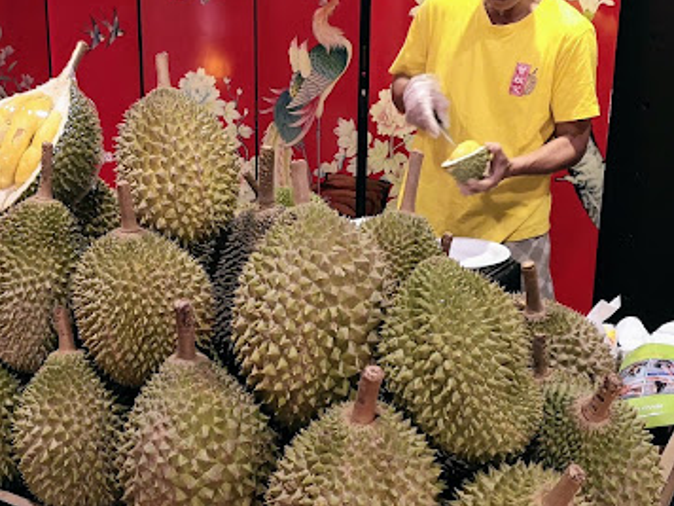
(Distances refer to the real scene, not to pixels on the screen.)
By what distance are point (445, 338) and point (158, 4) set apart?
420cm

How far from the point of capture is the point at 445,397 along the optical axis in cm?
106

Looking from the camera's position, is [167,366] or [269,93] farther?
[269,93]

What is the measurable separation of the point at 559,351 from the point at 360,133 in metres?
3.18

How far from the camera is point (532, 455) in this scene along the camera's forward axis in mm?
1150

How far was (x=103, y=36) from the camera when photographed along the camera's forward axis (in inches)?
199

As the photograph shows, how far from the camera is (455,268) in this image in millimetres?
1141

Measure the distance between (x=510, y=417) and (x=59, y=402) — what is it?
0.60 meters

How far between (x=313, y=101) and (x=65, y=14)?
170 cm

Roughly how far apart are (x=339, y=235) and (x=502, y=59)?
6.13 ft

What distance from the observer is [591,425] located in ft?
3.71

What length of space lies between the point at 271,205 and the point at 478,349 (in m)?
0.44

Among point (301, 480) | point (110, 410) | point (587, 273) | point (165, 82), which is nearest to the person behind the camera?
point (301, 480)

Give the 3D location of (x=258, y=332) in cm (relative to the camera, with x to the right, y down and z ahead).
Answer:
(-10, 10, 111)

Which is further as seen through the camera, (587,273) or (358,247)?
(587,273)

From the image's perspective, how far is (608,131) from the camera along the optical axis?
4041 mm

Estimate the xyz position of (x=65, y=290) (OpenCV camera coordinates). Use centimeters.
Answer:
(-41, 6, 131)

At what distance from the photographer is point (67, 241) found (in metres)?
1.34

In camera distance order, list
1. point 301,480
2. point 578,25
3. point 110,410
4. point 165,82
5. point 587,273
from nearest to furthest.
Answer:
point 301,480, point 110,410, point 165,82, point 578,25, point 587,273

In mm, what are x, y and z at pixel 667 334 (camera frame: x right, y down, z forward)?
(655, 164, 1849)

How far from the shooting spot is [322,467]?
1.00m

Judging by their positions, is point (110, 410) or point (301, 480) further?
point (110, 410)

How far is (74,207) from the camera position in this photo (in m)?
1.47
